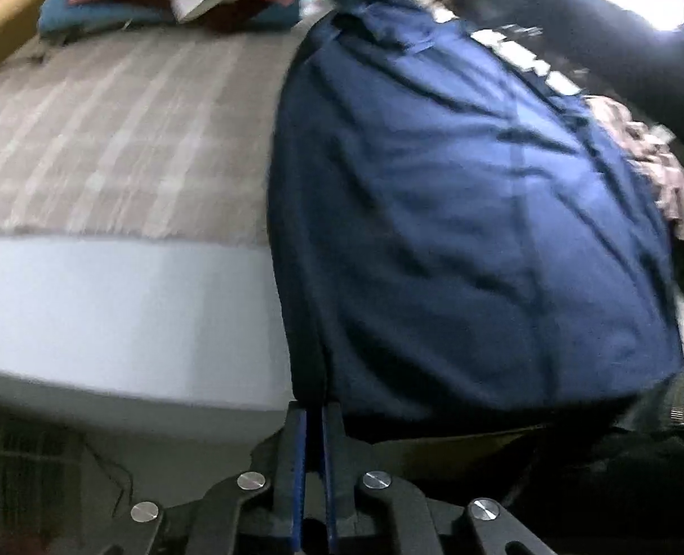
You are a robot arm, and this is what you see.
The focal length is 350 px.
Q1. What's the depth to pixel column 454, row 356? Give it in centimetres.
A1. about 14.8 cm

Q2. What's the depth to pixel column 251, row 505? Give it in centimetres.
A2. about 6.2 cm

Q3. What's the depth to pixel column 465, row 141? Give it in centimetres.
A3. about 24.7 cm

Q4. What's the depth to pixel column 336, row 304? Give it in centimetres.
A4. about 14.5 cm

Q5. What's the depth to pixel column 350, row 541? Give it in centimetres.
A5. about 5.5 cm

Q6. What's the depth to pixel column 523, row 356? Give it in centimetres.
A6. about 16.3 cm

